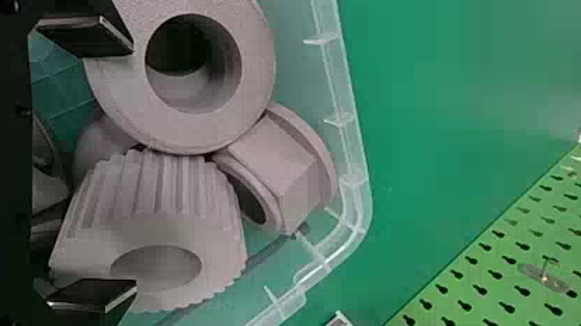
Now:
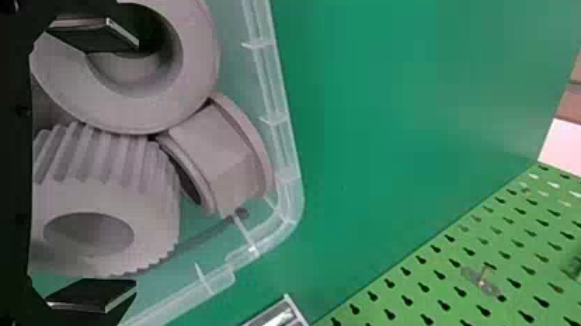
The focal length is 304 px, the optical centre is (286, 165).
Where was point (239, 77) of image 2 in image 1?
[296, 81]
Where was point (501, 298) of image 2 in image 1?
[571, 294]
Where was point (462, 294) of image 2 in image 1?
[525, 293]
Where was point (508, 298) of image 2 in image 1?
[578, 293]
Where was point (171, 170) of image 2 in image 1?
[231, 190]
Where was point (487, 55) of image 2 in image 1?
[518, 37]
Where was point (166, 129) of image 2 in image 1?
[225, 146]
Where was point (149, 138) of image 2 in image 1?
[205, 158]
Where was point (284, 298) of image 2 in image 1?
[336, 315]
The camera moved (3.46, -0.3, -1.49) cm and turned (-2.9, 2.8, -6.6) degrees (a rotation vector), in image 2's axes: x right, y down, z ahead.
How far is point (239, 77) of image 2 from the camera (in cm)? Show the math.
Same point in image 1: (296, 81)
Lens distortion: small
Without the rotation = (296, 81) rotated by (2.9, -2.8, 6.6) degrees = (292, 65)
Disparity in x = 292 - 239 = 53 px
Pixels from centre = 292 - 286 = 6 px
Depth = (focal length · move right - pixels from centre · move ahead) / disparity = (304 · 3.46 - 6 · (-1.49)) / 53 = (1051.84 - (-8.94)) / 53 = 1060.78 / 53 = 20.0 cm
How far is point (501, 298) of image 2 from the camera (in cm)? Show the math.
Same point in image 1: (571, 294)
Lens distortion: small
Without the rotation = (571, 294) rotated by (2.9, -2.8, 6.6) degrees = (524, 300)
Disparity in x = 524 - 501 = 23 px
Pixels from centre = 524 - 286 = 238 px
Depth = (focal length · move right - pixels from centre · move ahead) / disparity = (304 · 3.46 - 238 · (-1.49)) / 23 = (1051.84 - (-354.62)) / 23 = 1406.46 / 23 = 61.2 cm
